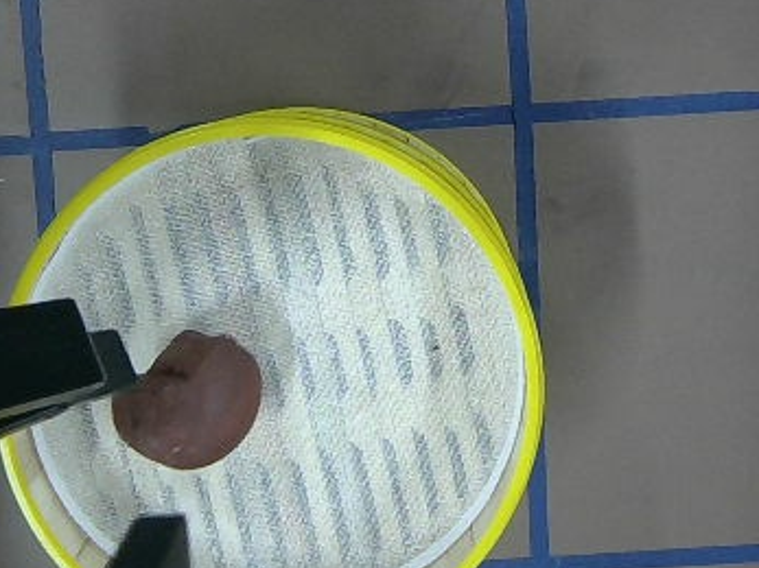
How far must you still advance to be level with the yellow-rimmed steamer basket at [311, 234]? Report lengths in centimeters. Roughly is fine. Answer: 28 cm
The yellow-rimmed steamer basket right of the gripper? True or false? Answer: false
